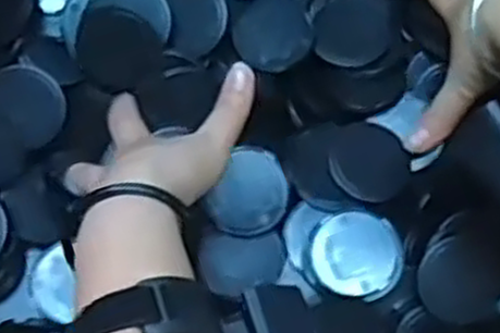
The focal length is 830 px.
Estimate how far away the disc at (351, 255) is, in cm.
47.3
